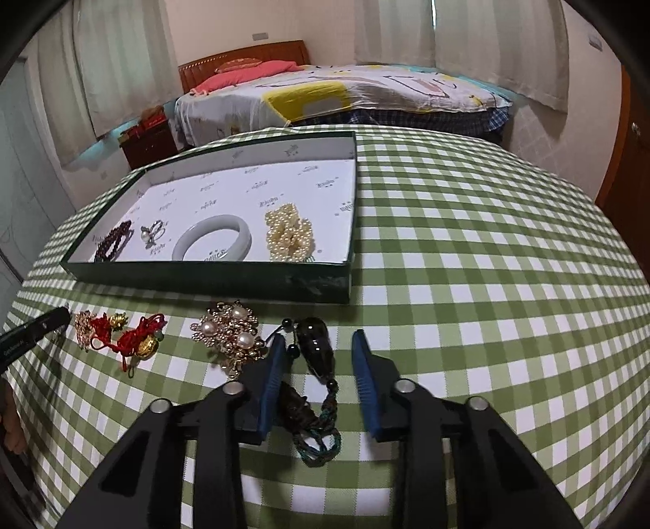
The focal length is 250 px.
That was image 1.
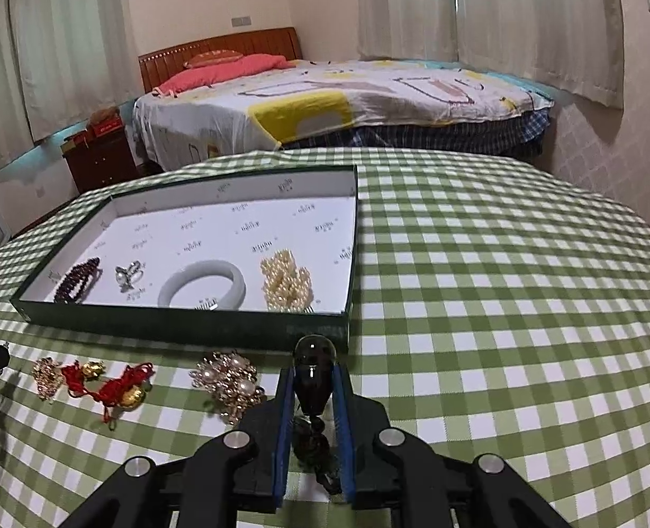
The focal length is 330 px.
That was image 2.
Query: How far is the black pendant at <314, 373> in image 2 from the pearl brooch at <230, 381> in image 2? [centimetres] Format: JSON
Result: {"answer_cm": 6.9}
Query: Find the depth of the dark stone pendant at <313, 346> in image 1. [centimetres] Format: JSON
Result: {"answer_cm": 11.8}
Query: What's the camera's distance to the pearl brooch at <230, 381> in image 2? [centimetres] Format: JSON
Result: {"answer_cm": 15.8}
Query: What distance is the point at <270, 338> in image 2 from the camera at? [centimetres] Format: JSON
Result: {"answer_cm": 18.3}
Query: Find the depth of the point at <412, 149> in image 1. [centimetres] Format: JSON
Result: {"answer_cm": 27.9}
